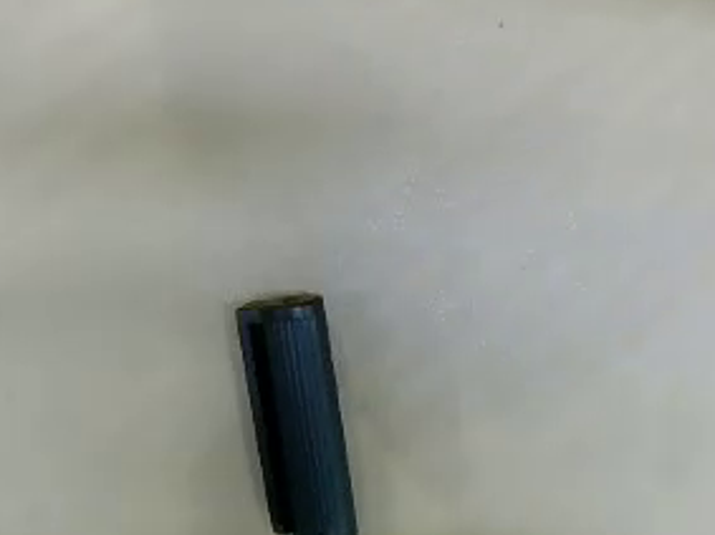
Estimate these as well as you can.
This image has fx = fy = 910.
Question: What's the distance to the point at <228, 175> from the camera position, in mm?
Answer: The depth is 166 mm.

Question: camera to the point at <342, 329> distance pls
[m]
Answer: Somewhere near 0.17 m.

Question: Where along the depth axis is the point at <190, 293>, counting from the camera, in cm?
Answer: 17 cm, roughly.

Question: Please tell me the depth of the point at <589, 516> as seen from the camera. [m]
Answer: I'd estimate 0.18 m.

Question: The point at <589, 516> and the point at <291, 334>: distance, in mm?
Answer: Best guess: 75 mm.

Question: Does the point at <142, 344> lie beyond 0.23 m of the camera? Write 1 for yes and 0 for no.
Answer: 0

